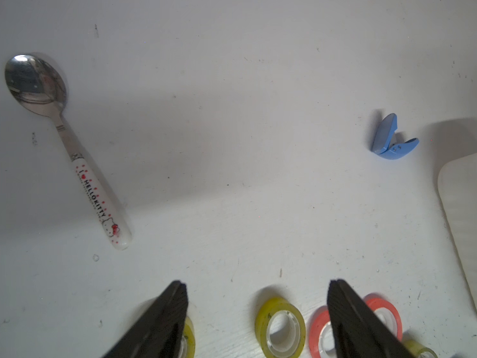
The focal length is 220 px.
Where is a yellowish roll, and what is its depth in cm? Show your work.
Location: (283, 344)
Opposite edges: (255, 329), (305, 329)
Apparent span = 305 - 255 = 50 px
Physical span ≈ 4.8 cm
Distance = focal length · physical span / apparent span = 220 · 4.8 / 50 = 21.1 cm
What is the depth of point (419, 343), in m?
0.255
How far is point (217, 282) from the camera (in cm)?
20.7
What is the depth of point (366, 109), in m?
0.309
